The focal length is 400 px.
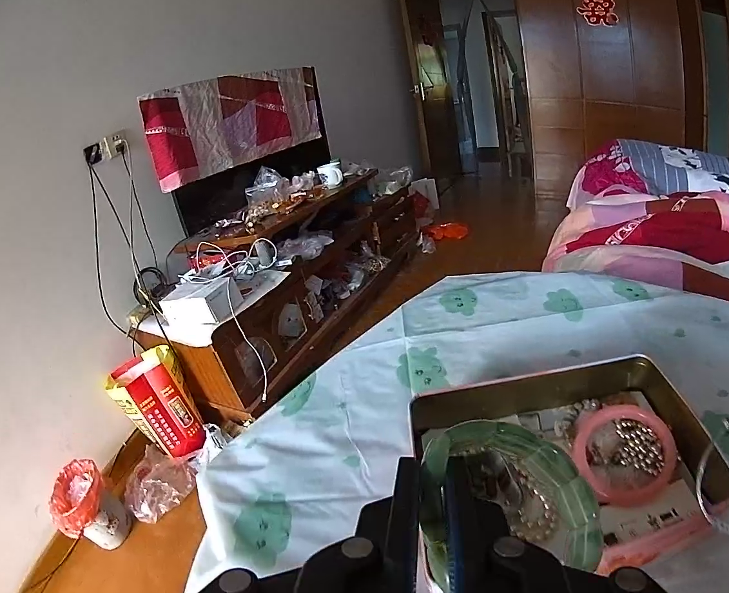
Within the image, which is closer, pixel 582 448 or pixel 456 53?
pixel 582 448

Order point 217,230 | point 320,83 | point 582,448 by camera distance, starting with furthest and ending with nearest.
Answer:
point 320,83 → point 217,230 → point 582,448

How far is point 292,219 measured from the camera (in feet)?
4.276

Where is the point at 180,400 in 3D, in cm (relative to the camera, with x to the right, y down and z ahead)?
(-60.3, 30.3, 115.0)

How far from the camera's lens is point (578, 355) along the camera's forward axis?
13.30 inches

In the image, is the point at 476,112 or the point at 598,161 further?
the point at 476,112

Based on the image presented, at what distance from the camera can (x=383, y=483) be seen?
0.266 m

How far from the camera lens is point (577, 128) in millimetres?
2472

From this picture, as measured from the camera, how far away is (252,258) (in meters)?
1.263

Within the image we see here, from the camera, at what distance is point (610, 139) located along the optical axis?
235.6 cm

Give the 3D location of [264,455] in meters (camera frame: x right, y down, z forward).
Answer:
(-0.088, 0.129, 0.307)

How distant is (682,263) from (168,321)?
50.00 inches

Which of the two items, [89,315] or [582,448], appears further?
[89,315]

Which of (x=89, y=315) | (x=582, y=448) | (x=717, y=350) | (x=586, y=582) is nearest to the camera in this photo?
(x=586, y=582)

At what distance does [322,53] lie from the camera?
1.940 meters

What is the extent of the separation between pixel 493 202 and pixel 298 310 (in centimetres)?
223.8

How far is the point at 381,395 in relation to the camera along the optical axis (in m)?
0.347

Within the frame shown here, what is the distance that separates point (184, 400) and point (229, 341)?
0.935 feet

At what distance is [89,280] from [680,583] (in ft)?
4.889

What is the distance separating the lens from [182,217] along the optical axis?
1.287m

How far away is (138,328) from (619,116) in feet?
10.175

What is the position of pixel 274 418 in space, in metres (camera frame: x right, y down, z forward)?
(-0.086, 0.110, 0.351)

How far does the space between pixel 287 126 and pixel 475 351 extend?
156.8 centimetres
